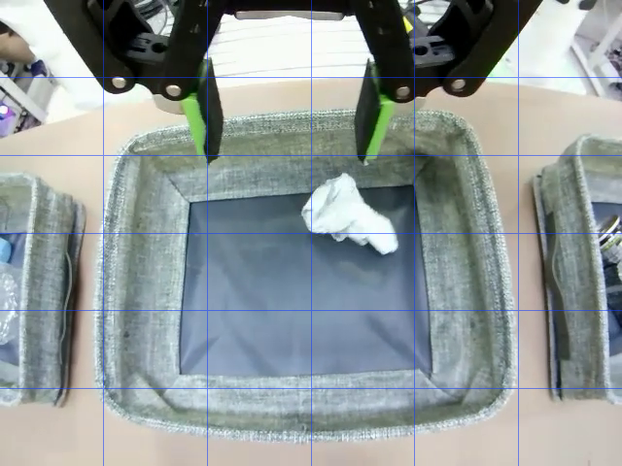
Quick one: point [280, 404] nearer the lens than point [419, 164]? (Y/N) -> Y.
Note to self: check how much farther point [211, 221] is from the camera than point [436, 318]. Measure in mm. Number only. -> 61
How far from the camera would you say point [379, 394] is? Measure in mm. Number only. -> 251
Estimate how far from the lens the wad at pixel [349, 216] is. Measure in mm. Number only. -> 275
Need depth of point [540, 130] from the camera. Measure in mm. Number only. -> 299
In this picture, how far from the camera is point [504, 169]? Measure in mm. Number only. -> 296
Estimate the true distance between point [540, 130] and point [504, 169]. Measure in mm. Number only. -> 67
